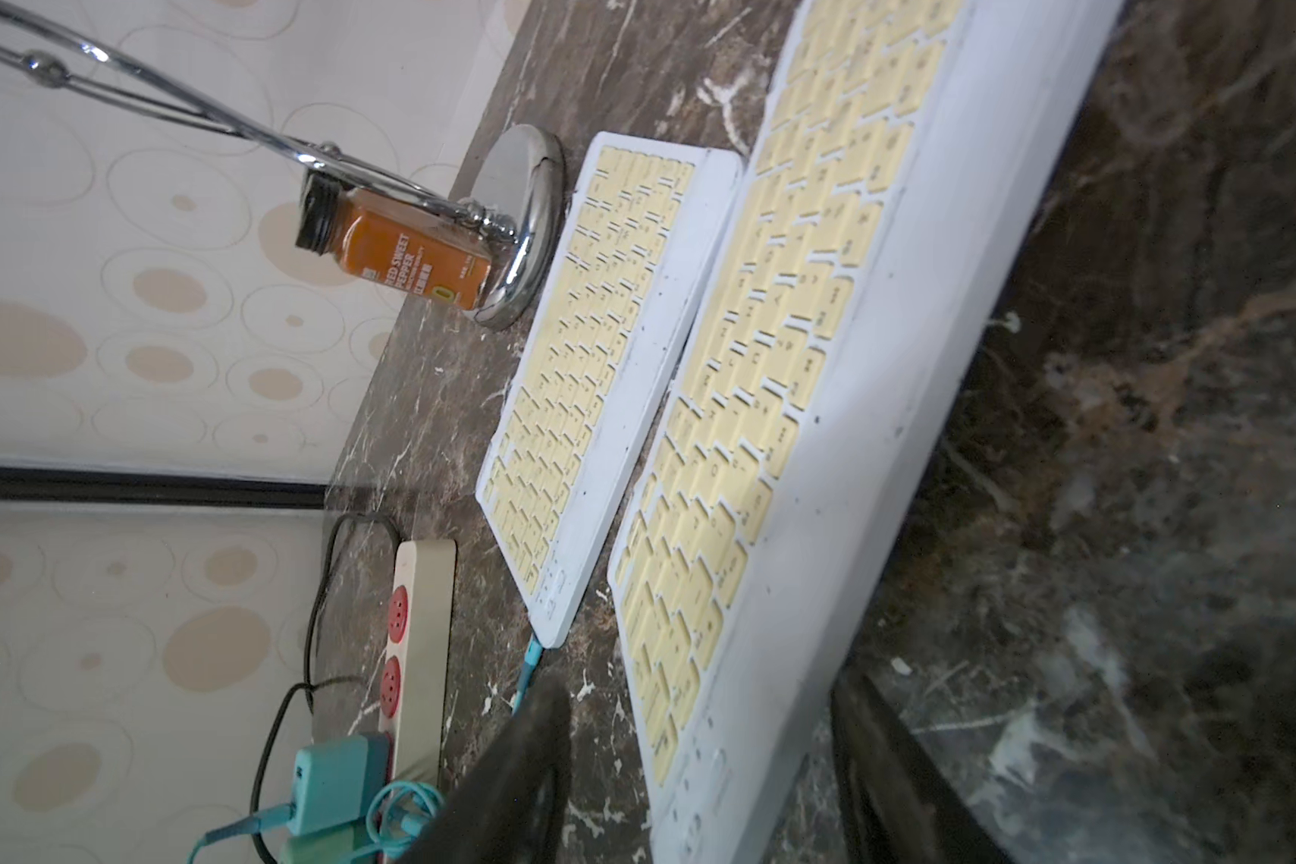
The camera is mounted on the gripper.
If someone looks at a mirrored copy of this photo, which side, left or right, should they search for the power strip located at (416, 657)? Right.
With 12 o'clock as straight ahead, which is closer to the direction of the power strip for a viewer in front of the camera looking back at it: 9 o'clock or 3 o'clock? 3 o'clock.
